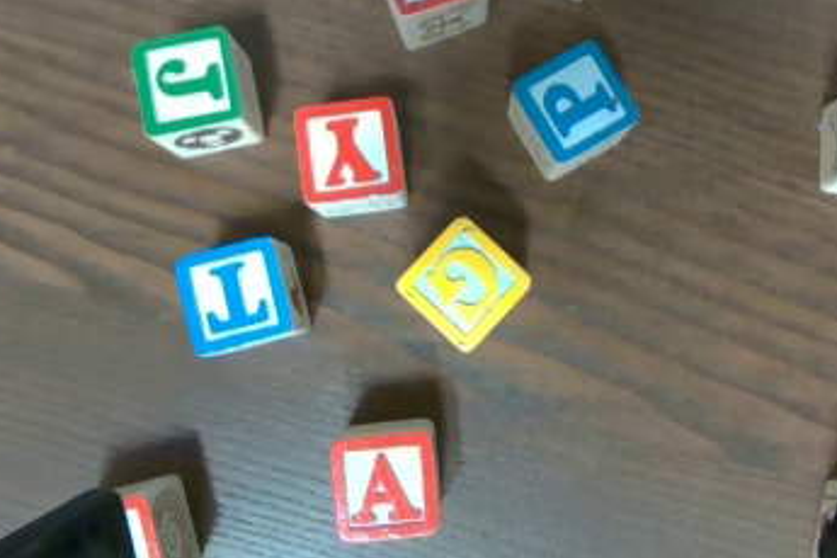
Range to the cube seen at [571, 100]?
A) 24.0 cm
B) 51.2 cm
Answer: A) 24.0 cm
Any idea how wide the cube seen at [571, 100] is?
A) 3.5 cm
B) 5.0 cm
C) 2.4 cm
Answer: A) 3.5 cm
